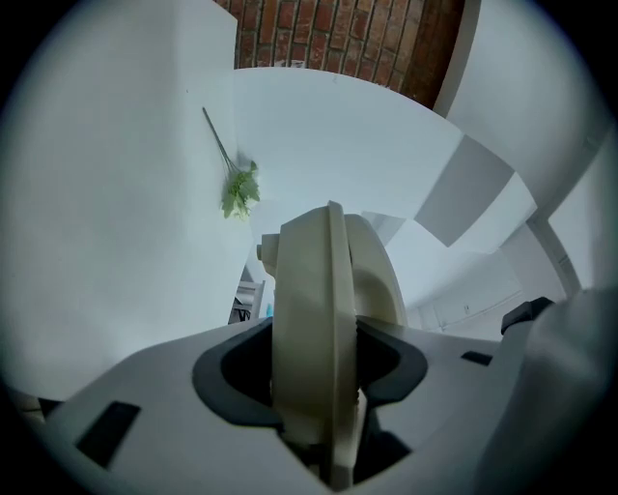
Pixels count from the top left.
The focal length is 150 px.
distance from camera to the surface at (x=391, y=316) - 0.100 meters
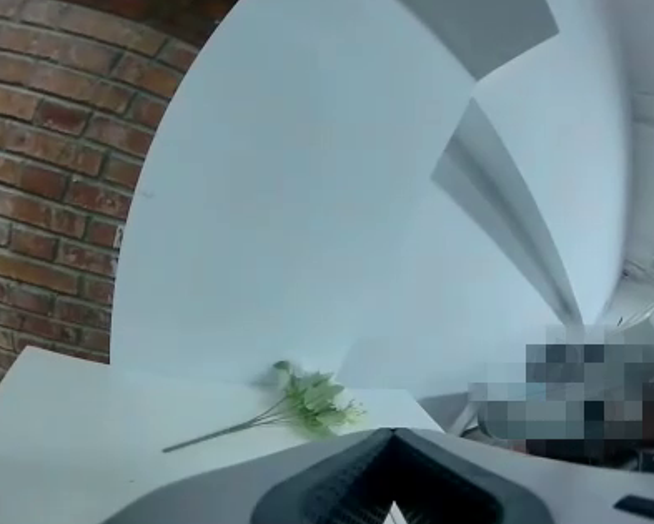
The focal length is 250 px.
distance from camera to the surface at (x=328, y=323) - 0.419 meters
